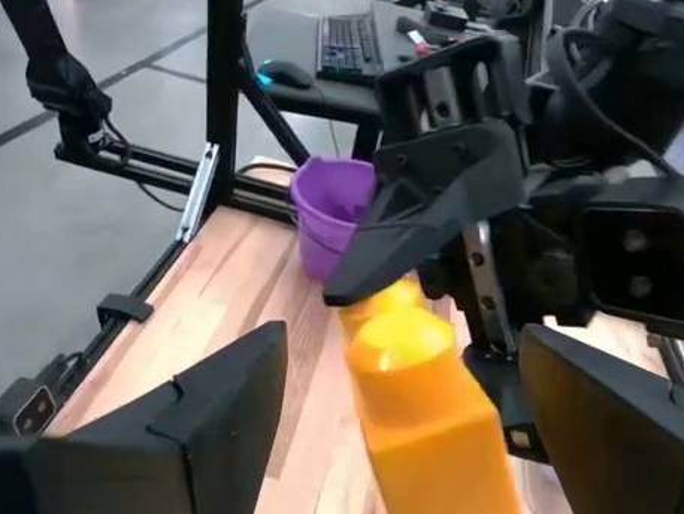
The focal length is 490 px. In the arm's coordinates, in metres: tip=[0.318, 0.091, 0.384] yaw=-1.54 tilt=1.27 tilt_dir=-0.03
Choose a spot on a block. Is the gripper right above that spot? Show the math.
Block: at (427, 407)
Going straight down, the gripper lands at: (404, 354)
Error right in the image: about 0.007 m
Error up in the image: about -0.009 m
Image right, in the arm's axes = (cos(yaw), sin(yaw)) = (cos(-1.54), sin(-1.54)) = (0.031, -1.000)
Image up, in the arm's axes = (-sin(yaw), cos(yaw)) = (1.000, 0.031)
Move = error right * image right + error up * image up = 0.007 * (0.031, -1.000) + (-0.009) * (1.000, 0.031) = (-0.009, -0.007) m
Target = tip + move = (0.318, 0.091) + (-0.009, -0.007) = (0.309, 0.084) m
Length of the move = sqrt((-0.009)^2 + (-0.007)^2) = 0.011 m
Lined up (within 0.02 m)? 0.011 < 0.02, so yes
